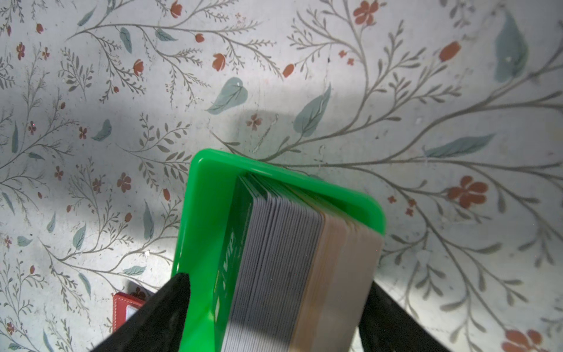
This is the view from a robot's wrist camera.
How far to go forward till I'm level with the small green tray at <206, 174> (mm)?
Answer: 34 mm
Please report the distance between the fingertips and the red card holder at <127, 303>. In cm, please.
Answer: 15.1 cm
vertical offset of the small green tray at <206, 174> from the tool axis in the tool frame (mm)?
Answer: up 38 mm
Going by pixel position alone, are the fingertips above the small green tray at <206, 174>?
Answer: no
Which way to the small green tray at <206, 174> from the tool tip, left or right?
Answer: left
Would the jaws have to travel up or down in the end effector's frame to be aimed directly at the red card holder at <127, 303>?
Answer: down
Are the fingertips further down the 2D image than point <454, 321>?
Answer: no
